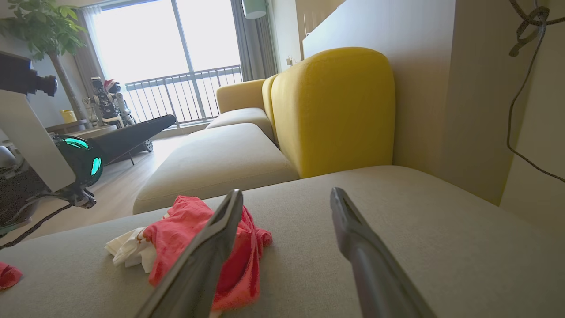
**Question:** Guess how far the spot at (416, 229) is from the lens. Report lengths in m.
**Answer:** Approx. 0.32 metres

**Question:** Work out how far the garment @ (190, 225) is from the spot at (271, 58). Report lengths in m.
**Answer:** Approx. 3.20 metres

**Question:** i need the depth for the garment @ (190, 225)
Report lengths in m.
**Answer:** Approx. 0.31 metres

**Question:** Tell me the distance from the camera to the spot at (420, 31). Report lengths in m.
**Answer:** Approx. 0.51 metres

**Question:** Which has the larger depth value, the spot at (105, 43) or the spot at (500, 71)?
**Answer:** The spot at (105, 43)

**Question:** Give me the range from the camera to the spot at (268, 64). Report lengths in m.
**Answer:** Approx. 3.15 metres

**Question:** How far off is the spot at (271, 58) from whoever took this picture, in m?
**Answer:** Approx. 3.13 metres

